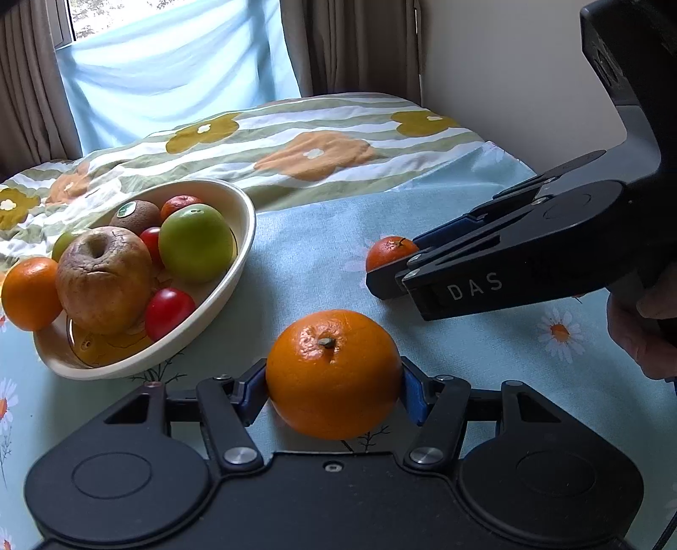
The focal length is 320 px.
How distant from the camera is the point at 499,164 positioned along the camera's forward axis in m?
0.286

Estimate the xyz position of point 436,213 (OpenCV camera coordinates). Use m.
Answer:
(0.088, -0.068, 0.253)

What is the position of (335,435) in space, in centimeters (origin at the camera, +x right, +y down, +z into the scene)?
(0.1, 5.6, 11.7)

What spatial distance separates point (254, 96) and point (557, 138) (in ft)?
4.178

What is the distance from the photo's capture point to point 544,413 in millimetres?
75

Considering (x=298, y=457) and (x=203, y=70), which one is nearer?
(x=298, y=457)

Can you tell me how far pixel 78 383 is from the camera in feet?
0.540

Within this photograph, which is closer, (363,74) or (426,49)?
(426,49)

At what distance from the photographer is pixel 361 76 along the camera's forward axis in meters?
1.142

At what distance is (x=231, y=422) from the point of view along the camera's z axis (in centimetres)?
7.6

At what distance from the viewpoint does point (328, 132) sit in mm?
784

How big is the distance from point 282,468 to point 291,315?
138 mm

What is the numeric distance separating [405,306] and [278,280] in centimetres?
8.7

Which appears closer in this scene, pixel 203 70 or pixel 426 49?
pixel 426 49

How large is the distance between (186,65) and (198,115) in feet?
0.884

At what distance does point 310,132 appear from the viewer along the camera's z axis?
79.2cm

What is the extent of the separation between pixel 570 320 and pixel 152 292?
28.1cm

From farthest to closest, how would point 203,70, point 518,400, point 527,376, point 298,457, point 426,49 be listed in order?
1. point 203,70
2. point 426,49
3. point 527,376
4. point 518,400
5. point 298,457

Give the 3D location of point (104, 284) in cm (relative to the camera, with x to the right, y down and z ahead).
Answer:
(-13.2, -0.5, 14.6)

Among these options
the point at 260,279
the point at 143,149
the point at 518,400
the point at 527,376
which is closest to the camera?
the point at 518,400

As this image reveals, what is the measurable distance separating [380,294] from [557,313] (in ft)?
0.420

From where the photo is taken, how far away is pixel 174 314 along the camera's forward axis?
165mm

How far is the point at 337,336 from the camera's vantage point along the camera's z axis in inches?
4.72
